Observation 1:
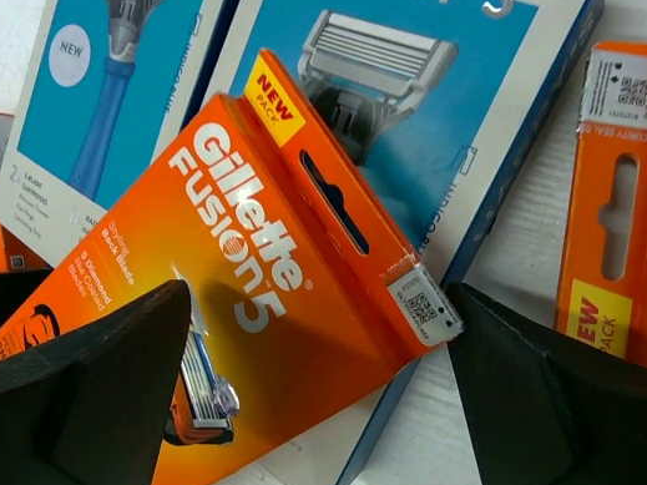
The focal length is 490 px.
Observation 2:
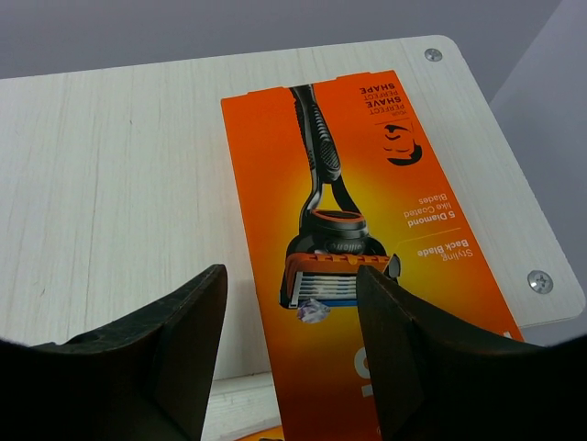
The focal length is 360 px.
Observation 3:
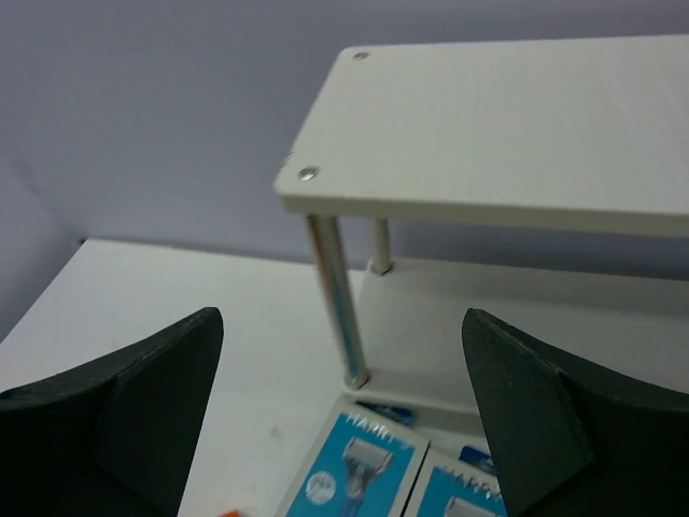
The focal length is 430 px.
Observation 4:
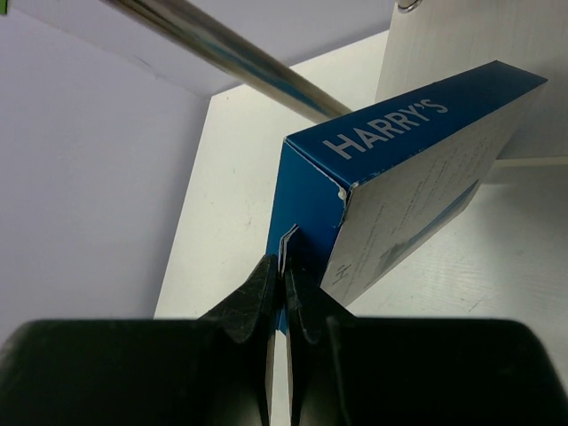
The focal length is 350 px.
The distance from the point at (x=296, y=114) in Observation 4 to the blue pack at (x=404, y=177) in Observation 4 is 45 cm.
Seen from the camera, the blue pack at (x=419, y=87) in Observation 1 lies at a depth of 15 cm.
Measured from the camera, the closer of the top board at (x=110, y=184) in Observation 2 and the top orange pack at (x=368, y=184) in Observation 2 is the top orange pack.
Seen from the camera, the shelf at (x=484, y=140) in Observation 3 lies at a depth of 25 cm.
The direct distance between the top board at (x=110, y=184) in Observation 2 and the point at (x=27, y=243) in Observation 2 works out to 5 cm.
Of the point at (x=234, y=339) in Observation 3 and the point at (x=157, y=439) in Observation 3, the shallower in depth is the point at (x=157, y=439) in Observation 3.
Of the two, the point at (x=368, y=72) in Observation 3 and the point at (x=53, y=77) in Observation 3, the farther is the point at (x=53, y=77) in Observation 3.
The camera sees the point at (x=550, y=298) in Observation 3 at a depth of 50 cm.
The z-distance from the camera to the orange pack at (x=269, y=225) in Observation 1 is 14 cm.
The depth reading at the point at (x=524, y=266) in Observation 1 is 17 cm.
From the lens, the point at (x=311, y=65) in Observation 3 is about 43 cm away.
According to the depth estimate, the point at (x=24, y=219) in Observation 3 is 71 cm from the camera.
